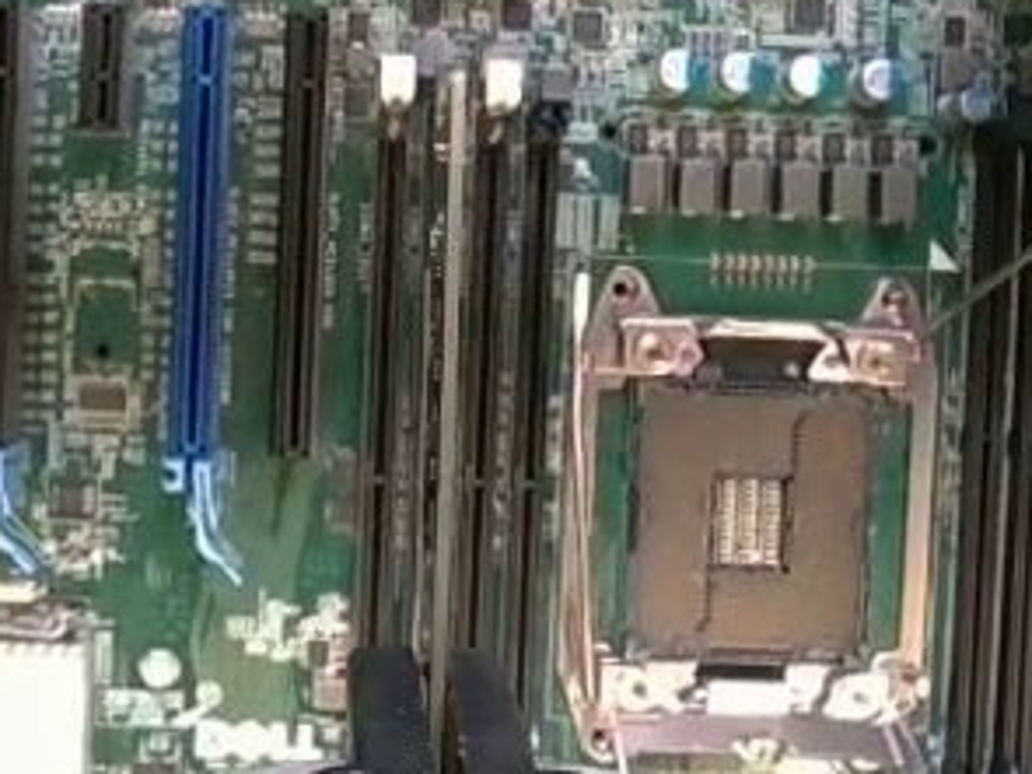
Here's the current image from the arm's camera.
Which direction, right or left, would the ram need to go to end up on the other side of the CPU socket as seen by the camera?
Options: left | right
Answer:
right
If the CPU socket and the ram were swept leftward together in the camera's view, which of the CPU socket or the ram would be at the back, liable to be bumped from behind?
Options: the CPU socket | the ram
Answer:
the CPU socket
If you scatter-plot the objects' pixel coordinates on matplotlib's default y-up axes without inverting them, which of the CPU socket or the ram is plotted lower?
Options: the CPU socket | the ram
Answer:
the ram
